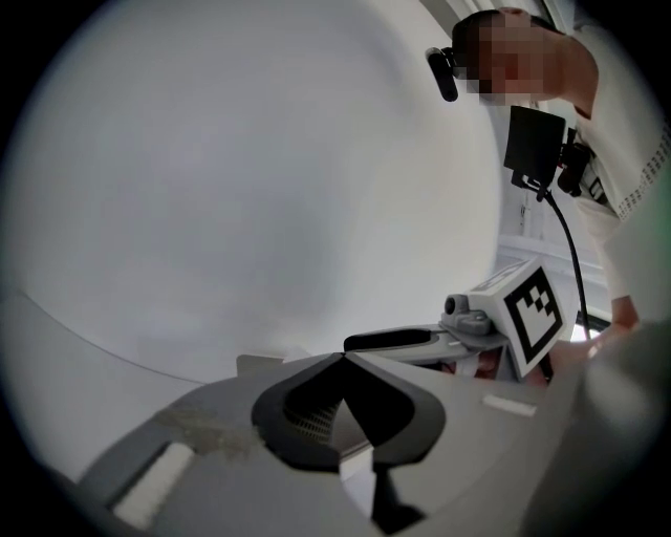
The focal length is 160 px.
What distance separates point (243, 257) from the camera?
16.6 centimetres

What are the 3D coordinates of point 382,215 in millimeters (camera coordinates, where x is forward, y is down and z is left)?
(240, -87, -70)

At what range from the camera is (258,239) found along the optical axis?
0.170 m

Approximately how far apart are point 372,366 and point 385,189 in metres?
0.247

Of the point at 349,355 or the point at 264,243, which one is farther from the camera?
the point at 264,243

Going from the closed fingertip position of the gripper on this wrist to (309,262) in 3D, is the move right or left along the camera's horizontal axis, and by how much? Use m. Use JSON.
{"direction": "left", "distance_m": 0.044}

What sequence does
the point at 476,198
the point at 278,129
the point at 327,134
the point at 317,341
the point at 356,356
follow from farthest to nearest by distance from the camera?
1. the point at 476,198
2. the point at 317,341
3. the point at 327,134
4. the point at 278,129
5. the point at 356,356

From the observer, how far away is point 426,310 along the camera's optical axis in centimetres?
37.5

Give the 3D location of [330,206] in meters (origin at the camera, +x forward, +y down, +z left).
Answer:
(0.200, -0.085, 0.010)

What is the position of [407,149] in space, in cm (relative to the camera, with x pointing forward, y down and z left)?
(24.2, -22.9, -13.1)

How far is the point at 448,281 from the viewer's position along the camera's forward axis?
1.324ft

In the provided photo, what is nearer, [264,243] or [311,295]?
[264,243]

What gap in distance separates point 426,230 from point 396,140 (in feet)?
0.627

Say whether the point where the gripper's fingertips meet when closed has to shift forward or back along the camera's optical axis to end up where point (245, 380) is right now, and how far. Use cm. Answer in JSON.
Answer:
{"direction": "back", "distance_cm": 4.8}

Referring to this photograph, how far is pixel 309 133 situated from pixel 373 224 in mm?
157

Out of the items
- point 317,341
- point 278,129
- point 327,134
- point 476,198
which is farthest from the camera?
point 476,198

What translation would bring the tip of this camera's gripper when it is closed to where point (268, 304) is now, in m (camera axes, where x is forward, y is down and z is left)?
(0.078, -0.010, 0.095)

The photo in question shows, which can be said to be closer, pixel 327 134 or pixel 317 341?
pixel 327 134

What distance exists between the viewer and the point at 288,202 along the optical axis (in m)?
0.176

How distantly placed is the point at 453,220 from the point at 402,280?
0.254 meters

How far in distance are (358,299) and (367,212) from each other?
0.136 m

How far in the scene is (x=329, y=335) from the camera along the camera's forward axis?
240 mm

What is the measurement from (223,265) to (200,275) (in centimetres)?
3.0

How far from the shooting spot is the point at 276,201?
17.0cm

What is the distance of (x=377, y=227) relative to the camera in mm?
240

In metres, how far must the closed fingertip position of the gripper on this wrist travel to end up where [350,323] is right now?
0.148

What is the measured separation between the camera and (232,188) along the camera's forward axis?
5.69 inches
